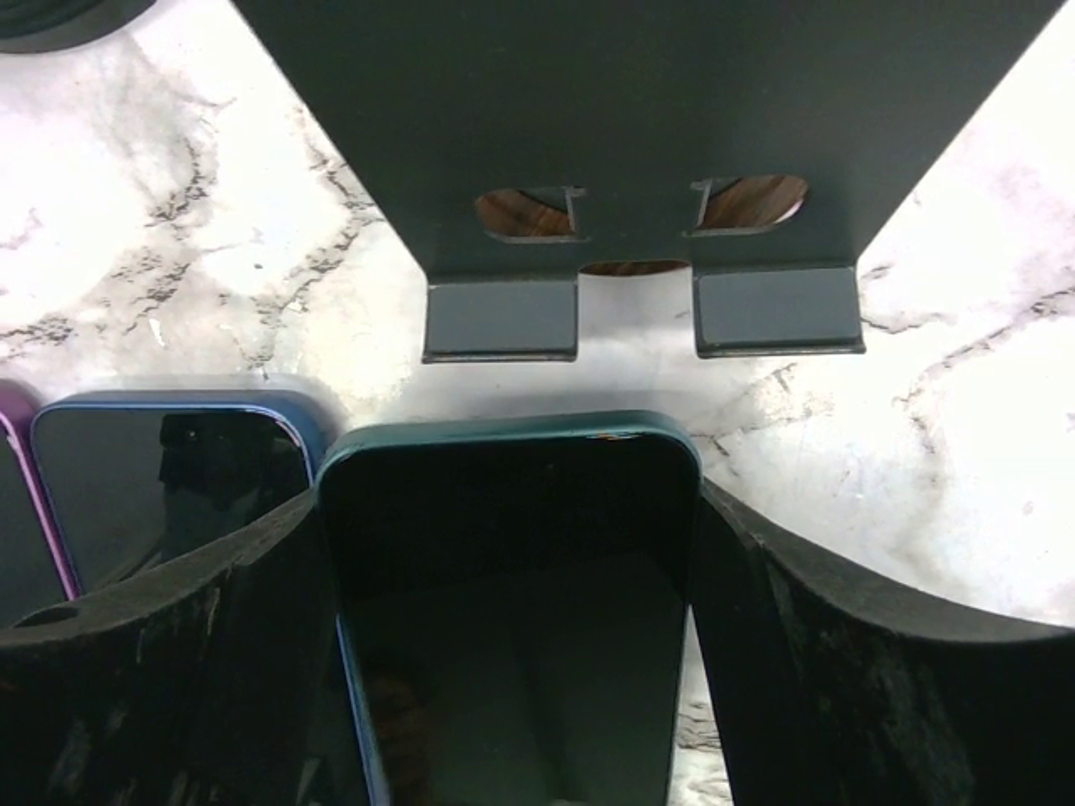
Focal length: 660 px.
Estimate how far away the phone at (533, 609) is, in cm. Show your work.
Actual size ≈ 7.2 cm
Edge pixels: (343, 609), (686, 609)
Size in the image = 686 - 343 = 343 px
Distance from the camera = focal length × actual size / size in the image = 660 × 7.2 / 343 = 13.9 cm
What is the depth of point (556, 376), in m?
0.147
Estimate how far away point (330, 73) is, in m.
0.061
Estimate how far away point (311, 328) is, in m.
0.149
